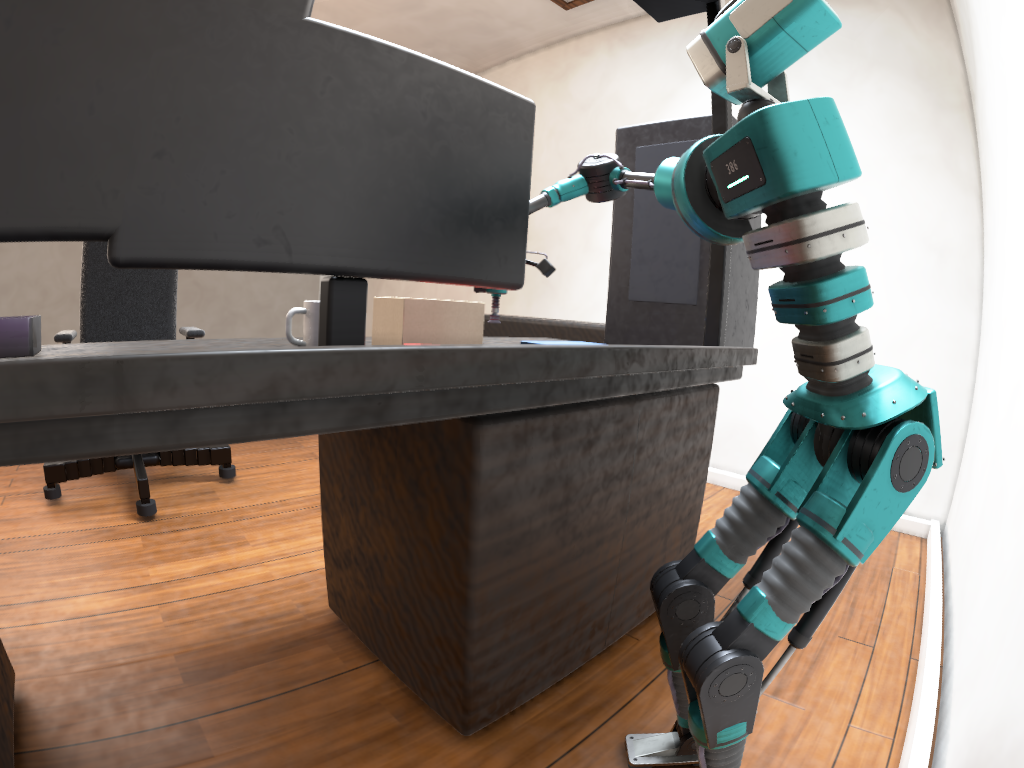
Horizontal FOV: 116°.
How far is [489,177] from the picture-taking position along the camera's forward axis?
756 mm

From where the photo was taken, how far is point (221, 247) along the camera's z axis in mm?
497

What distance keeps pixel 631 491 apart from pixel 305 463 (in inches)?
81.32

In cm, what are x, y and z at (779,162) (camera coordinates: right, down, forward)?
(31.5, -26.1, 50.2)

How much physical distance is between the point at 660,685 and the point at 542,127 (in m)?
3.704

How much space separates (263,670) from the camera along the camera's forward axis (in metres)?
1.013

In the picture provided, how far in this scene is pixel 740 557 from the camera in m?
0.744

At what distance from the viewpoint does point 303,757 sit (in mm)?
773

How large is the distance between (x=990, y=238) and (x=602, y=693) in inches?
92.78

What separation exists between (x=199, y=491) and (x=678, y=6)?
8.921ft

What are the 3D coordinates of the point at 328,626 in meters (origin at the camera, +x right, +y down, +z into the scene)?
(-0.515, 0.681, 1.251)

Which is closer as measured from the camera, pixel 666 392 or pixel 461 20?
pixel 666 392

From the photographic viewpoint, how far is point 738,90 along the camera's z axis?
1.814ft

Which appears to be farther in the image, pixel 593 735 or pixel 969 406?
pixel 969 406

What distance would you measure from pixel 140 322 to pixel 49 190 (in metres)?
2.294

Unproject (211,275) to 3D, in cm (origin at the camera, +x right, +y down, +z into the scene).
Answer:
(-430.8, -155.5, 629.4)

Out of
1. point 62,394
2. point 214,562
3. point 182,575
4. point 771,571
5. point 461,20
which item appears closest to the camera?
point 62,394

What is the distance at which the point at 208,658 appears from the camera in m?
1.001

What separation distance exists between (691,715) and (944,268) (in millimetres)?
2428

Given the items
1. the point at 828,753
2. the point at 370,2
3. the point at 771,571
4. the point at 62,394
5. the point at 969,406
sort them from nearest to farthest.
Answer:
1. the point at 62,394
2. the point at 771,571
3. the point at 828,753
4. the point at 969,406
5. the point at 370,2

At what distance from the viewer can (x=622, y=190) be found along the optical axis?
97.0cm

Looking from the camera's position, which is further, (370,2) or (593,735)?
(370,2)

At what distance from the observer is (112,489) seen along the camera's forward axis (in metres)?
1.854
